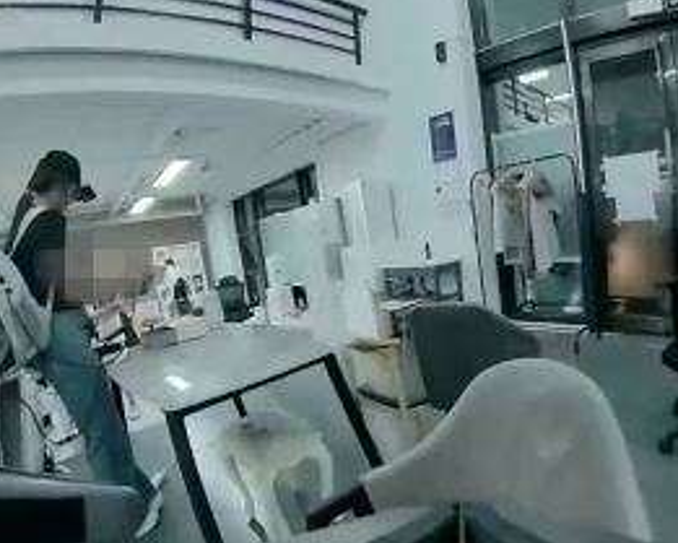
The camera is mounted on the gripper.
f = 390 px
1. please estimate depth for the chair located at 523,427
about 0.54 m
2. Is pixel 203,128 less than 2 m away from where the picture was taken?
no
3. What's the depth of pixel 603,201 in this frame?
about 2.66 m
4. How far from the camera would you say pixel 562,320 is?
about 3.10 m
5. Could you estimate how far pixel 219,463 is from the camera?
about 2.08 m
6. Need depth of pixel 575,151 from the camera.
about 2.77 m
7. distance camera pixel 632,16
about 2.19 m
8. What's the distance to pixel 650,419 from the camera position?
about 1.39 m
